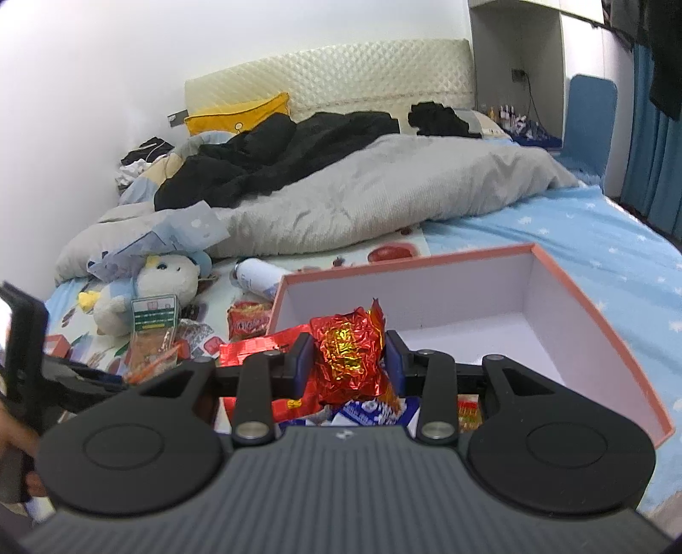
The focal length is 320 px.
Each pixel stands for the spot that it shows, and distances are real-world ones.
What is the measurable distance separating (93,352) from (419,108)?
62.21 inches

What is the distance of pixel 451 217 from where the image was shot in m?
0.645

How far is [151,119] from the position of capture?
68.21 inches

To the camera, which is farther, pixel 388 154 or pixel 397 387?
pixel 388 154

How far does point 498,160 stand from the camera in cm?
65.4

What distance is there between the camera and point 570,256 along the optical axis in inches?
19.29

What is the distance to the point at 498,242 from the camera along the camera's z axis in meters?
0.570

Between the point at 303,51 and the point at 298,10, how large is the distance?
1.004 ft

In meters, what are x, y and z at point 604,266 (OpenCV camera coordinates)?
(0.484, 0.005, 0.448)

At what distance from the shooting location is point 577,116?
4.081 feet

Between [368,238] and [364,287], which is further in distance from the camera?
[368,238]

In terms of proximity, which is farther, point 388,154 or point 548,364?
point 388,154

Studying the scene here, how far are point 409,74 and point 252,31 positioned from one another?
3.325ft

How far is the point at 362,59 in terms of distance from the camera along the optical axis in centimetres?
157.4

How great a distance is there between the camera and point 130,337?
1.577 feet

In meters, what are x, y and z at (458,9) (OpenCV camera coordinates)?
(0.703, -1.609, 1.412)

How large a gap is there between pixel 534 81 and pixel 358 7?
118.1 centimetres
